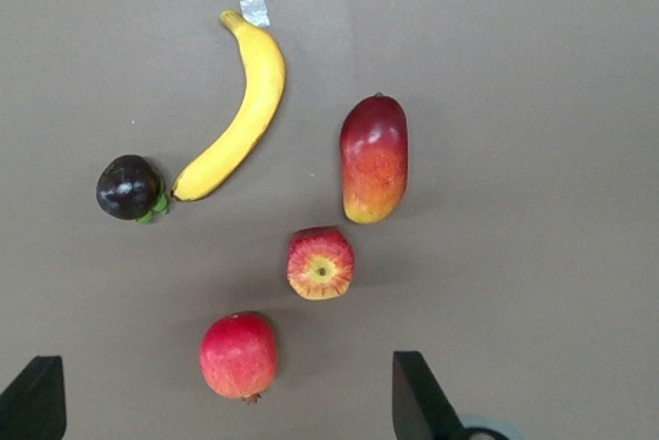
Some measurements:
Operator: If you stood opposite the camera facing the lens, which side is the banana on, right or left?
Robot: right
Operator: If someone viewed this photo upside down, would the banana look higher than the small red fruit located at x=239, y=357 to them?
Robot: no
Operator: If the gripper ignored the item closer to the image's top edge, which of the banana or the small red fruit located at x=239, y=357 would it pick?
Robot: the small red fruit
